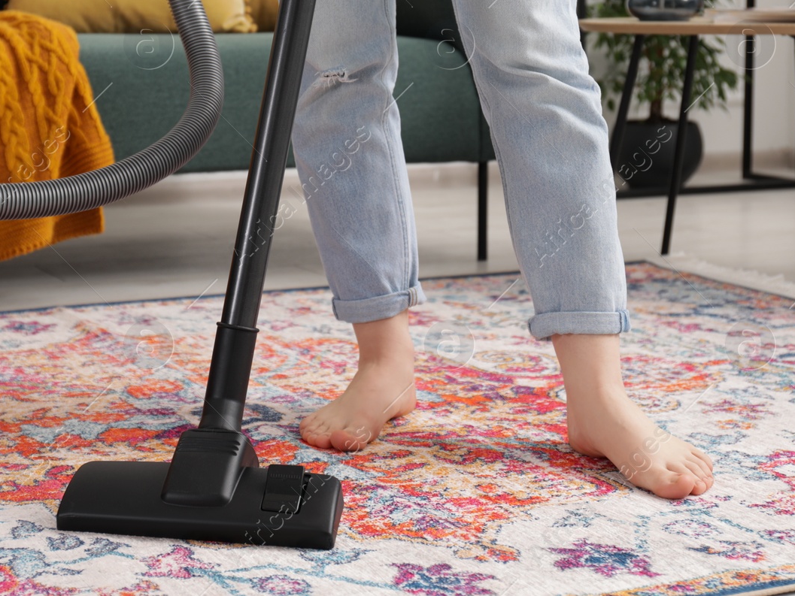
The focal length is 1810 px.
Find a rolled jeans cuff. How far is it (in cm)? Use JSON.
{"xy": [579, 323], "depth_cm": 215.9}
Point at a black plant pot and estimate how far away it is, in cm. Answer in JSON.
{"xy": [657, 152], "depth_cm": 432.9}
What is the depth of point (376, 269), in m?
2.316
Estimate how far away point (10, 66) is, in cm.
300.5
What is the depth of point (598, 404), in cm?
217.3
